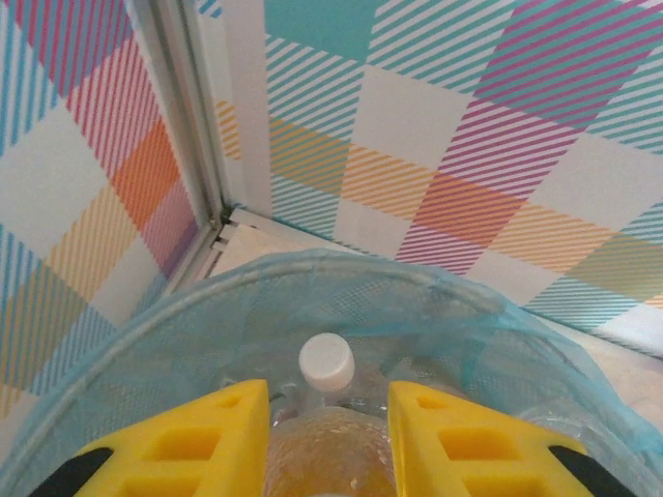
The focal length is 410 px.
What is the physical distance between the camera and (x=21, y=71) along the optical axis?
0.243m

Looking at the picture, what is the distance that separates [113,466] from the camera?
2.28 inches

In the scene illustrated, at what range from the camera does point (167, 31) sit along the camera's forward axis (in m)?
0.333

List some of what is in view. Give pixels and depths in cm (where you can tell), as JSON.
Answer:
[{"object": "bottle", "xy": [327, 364]}, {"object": "bin", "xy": [155, 337], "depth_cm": 18.1}]

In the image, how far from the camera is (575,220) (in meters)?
0.378

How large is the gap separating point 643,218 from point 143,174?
46.4cm

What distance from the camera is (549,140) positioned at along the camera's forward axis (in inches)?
12.68

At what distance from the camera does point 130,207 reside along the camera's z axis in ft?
1.315

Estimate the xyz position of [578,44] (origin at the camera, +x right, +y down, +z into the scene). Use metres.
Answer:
(0.163, -0.133, 0.259)

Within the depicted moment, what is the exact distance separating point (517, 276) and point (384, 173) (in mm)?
207

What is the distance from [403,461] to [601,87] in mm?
306

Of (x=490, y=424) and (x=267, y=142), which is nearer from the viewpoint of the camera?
(x=490, y=424)

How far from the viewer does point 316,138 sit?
41.0 cm

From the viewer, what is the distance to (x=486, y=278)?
499 millimetres

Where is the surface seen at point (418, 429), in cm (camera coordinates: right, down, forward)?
(1.5, 3.0, 6.7)

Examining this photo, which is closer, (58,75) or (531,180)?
(58,75)

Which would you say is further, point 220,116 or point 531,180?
point 220,116

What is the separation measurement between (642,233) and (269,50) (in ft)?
1.210
